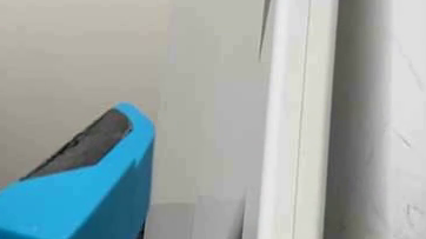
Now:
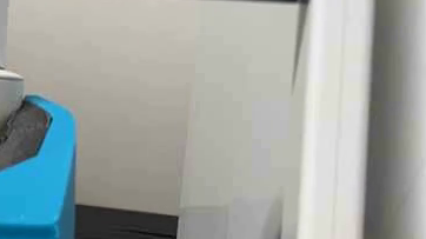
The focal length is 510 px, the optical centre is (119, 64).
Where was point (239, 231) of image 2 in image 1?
[205, 214]
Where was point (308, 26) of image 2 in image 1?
out of view
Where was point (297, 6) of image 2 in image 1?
out of view
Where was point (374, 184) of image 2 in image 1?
[338, 152]
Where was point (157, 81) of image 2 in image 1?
[128, 79]
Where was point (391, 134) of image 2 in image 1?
[355, 101]
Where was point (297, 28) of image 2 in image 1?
out of view
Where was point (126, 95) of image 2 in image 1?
[97, 93]
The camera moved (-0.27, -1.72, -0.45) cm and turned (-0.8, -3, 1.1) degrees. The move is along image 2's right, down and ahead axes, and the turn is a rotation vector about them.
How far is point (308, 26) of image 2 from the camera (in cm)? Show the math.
Same point in image 1: out of view, so can't triangulate
Depth by eye ≈ 18.2 cm
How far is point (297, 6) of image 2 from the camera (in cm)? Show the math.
Same point in image 1: out of view, so can't triangulate
Depth by eye ≈ 19.9 cm
